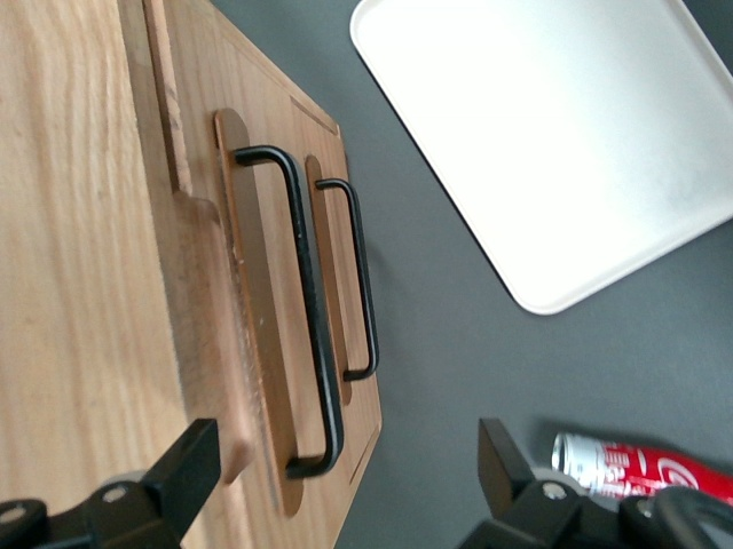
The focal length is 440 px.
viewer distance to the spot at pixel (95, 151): 16 centimeters
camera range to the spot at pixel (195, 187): 17 centimeters
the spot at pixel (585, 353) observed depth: 46 centimeters
